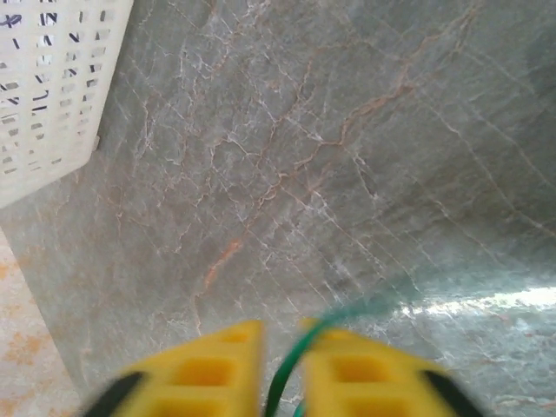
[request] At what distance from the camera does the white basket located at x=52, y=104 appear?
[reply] Approximately 6.7 inches.
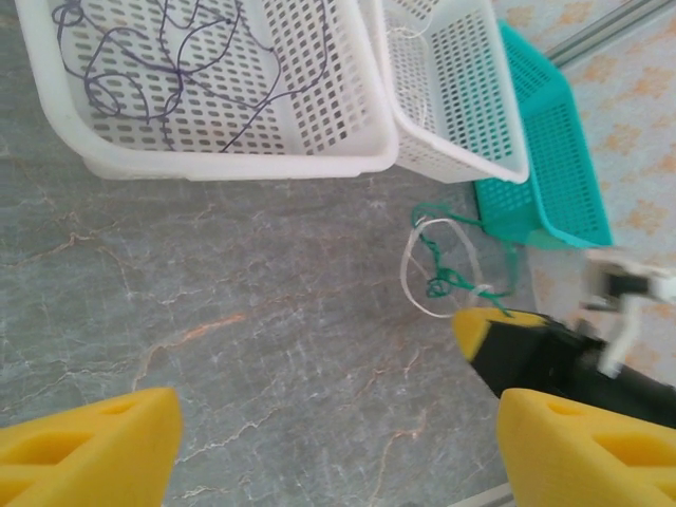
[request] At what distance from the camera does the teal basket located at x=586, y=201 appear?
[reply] Approximately 28.0 inches.
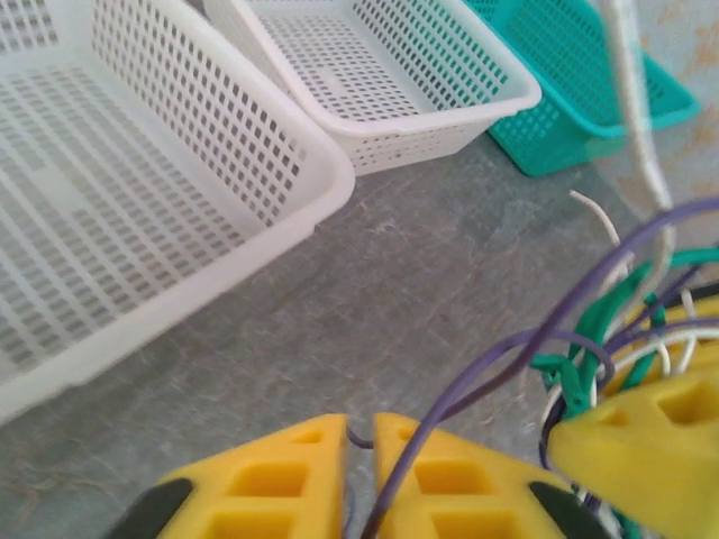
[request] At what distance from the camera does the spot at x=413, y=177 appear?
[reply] Approximately 18.3 inches.
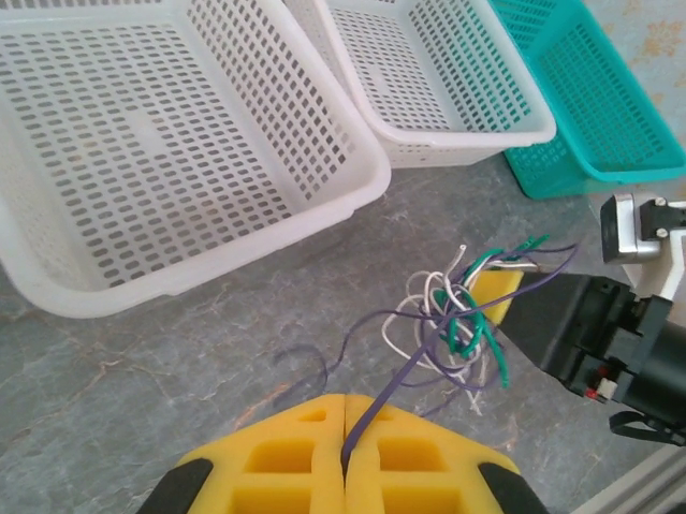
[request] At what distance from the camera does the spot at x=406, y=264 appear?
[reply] Approximately 17.5 inches.
